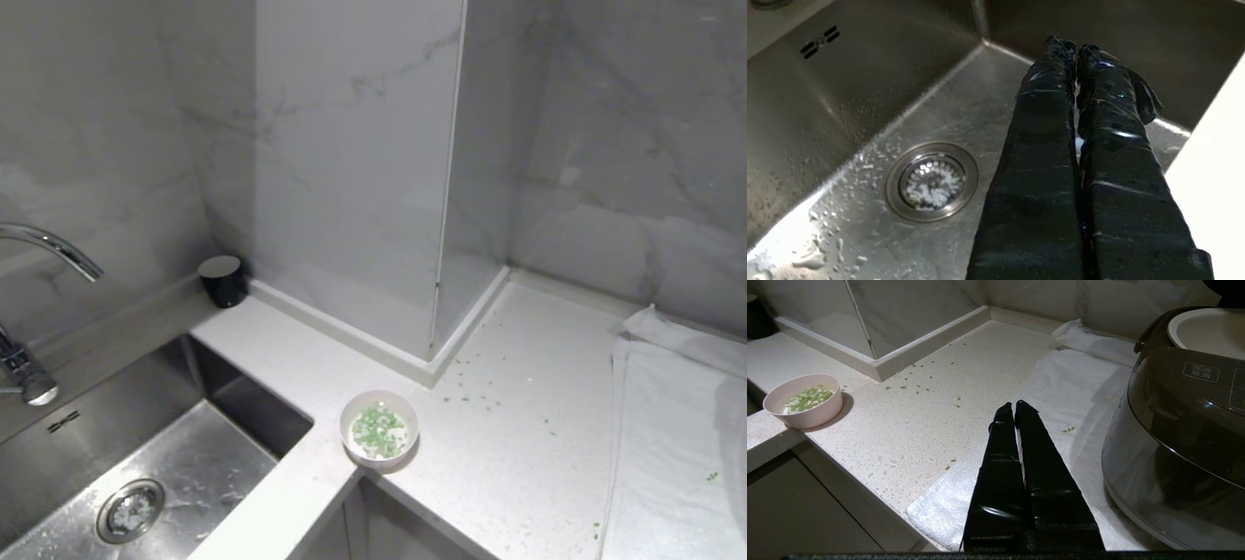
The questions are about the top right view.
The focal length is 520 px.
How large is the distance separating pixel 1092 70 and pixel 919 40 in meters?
0.58

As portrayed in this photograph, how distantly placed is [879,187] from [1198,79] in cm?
40.0

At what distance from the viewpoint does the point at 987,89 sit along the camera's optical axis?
0.72 meters

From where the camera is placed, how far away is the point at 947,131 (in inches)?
27.02

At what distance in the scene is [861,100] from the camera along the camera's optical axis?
2.127 feet

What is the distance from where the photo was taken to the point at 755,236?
61.1 centimetres

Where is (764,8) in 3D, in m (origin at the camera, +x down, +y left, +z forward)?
(-0.138, 0.244, 0.549)

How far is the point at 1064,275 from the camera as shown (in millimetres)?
76

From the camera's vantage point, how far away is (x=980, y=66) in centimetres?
74.8

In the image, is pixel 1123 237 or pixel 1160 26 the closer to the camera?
pixel 1123 237

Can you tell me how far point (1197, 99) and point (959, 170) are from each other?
30.0cm

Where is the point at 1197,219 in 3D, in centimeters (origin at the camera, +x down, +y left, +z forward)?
(5.3, -13.2, 33.8)

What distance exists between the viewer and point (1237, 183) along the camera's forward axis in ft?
1.15

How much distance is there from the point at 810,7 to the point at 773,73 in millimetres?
79

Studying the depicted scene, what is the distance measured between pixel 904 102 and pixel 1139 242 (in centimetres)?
64.8

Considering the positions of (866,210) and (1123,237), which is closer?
(1123,237)

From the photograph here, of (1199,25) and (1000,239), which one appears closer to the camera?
(1000,239)

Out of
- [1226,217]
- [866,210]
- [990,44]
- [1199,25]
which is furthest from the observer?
[990,44]

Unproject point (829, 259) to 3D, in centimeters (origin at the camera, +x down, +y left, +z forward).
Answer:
(13.3, 18.5, 59.6)

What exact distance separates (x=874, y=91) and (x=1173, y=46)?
0.37 meters

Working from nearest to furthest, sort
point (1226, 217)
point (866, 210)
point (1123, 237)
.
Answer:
point (1123, 237) → point (1226, 217) → point (866, 210)

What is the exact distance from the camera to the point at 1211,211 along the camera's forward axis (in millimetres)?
341

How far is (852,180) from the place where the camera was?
656 millimetres
